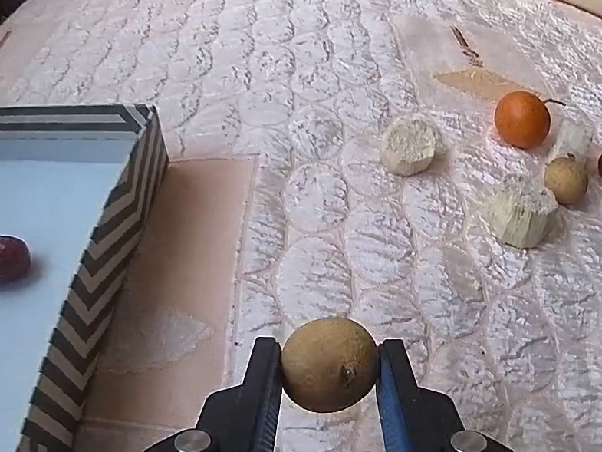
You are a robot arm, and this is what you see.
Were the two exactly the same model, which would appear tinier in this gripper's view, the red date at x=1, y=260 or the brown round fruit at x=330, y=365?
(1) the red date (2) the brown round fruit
(1)

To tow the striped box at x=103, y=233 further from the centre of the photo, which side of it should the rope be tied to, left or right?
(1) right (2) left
(2)

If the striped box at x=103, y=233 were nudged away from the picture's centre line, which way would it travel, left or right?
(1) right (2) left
(2)

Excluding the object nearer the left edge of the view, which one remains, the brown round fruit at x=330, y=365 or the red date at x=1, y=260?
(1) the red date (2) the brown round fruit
(2)

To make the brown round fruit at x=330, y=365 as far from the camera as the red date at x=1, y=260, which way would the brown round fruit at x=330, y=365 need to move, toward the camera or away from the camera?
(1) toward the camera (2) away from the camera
(2)

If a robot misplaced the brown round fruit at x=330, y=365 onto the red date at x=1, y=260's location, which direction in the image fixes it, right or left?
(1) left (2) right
(2)

